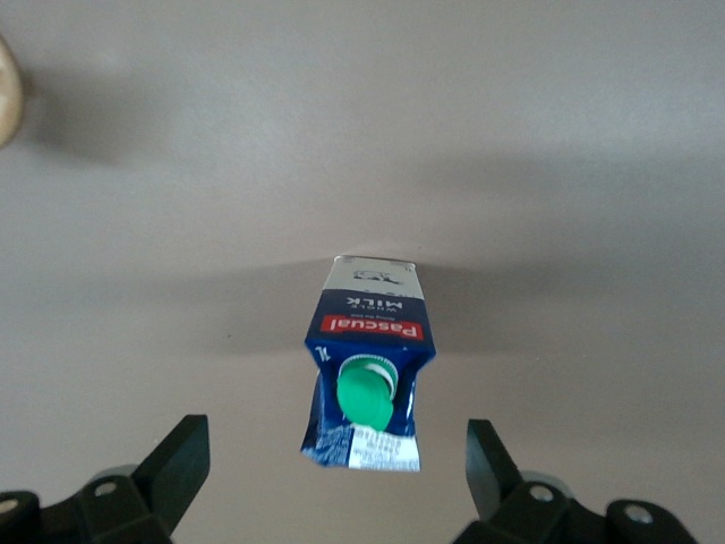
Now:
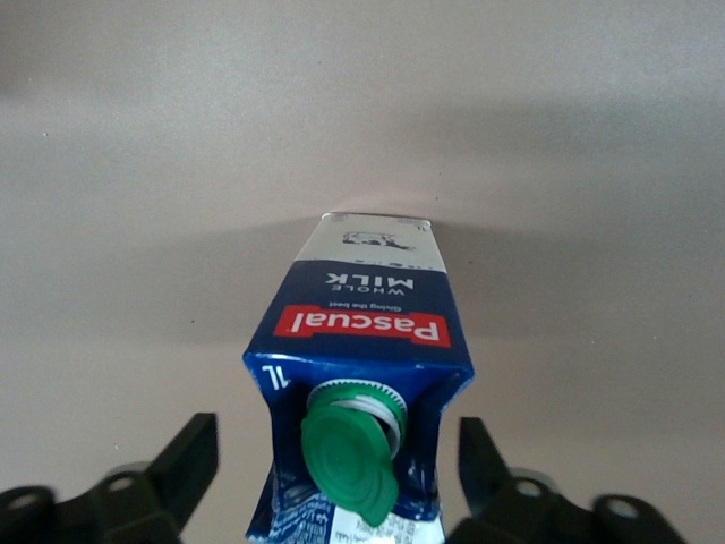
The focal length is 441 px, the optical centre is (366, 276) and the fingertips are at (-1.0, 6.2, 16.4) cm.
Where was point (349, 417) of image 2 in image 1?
[365, 374]
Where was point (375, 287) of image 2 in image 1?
[378, 306]
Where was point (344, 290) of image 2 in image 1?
[359, 308]
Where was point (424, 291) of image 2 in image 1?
[408, 309]
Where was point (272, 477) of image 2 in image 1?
[318, 411]
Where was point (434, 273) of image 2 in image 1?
[416, 299]
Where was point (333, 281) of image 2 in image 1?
[351, 302]
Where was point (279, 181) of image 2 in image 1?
[304, 232]
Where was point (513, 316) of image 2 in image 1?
[476, 337]
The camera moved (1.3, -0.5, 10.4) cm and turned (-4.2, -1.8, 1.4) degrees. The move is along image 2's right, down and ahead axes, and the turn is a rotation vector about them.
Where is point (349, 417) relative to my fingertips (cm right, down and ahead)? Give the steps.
Same point in image 1: (365, 374)
Lens distortion: small
Corrected for the turn = (365, 374) rotated by (4.2, 1.8, -1.4) degrees = (381, 340)
Parallax in y = 340 - 417 = -77 px
Pixels from centre = 340 - 276 = 64 px
Depth = (focal length · move down - pixels from centre · move ahead) / parallax = (441 · (-0.5) - 64 · 10.4) / (-77) = (-220.5 - 665.6) / (-77) = -886.1 / (-77) = 11.5 cm
Right of the camera = (x - centre x) · depth / focal length = (349 - 366) · 11.5 / 441 = -0.4 cm
Down from the camera = (y - centre y) · depth / focal length = (417 - 276) · 11.5 / 441 = 3.7 cm
From the fingertips = (right, down, depth) - fingertips = (-0.4, 3.7, 11.5) - (-1.0, 6.2, 16.4) = (0.6, -2.5, -4.9) cm
Between the fingers? no
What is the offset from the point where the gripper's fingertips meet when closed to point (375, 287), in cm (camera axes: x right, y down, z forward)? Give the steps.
Same point in image 1: (378, 306)
Lens distortion: small
Corrected for the turn = (378, 306) rotated by (4.2, 1.8, -1.4) degrees = (392, 273)
Parallax in x = 392 - 375 = 17 px
Pixels from centre = 392 - 366 = 26 px
Depth = (focal length · move right - pixels from centre · move ahead) / parallax = (441 · 1.3 - 26 · 10.4) / 17 = (573.3 - 270.4) / 17 = 302.9 / 17 = 17.8 cm
Right of the camera = (x - centre x) · depth / focal length = (375 - 366) · 17.8 / 441 = 0.4 cm
Down from the camera = (y - centre y) · depth / focal length = (287 - 276) · 17.8 / 441 = 0.4 cm
From the fingertips = (right, down, depth) - fingertips = (0.4, 0.4, 17.8) - (-1.0, 6.2, 16.4) = (1.4, -5.8, 1.4) cm
Between the fingers? no
